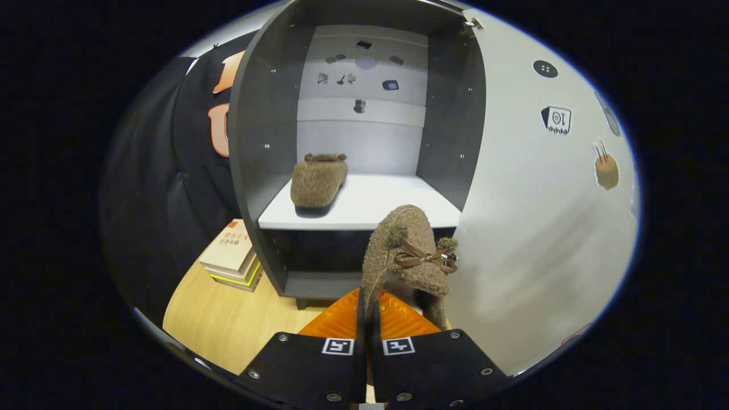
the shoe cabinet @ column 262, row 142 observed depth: 23.6cm
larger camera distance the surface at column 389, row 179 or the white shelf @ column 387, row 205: the surface at column 389, row 179
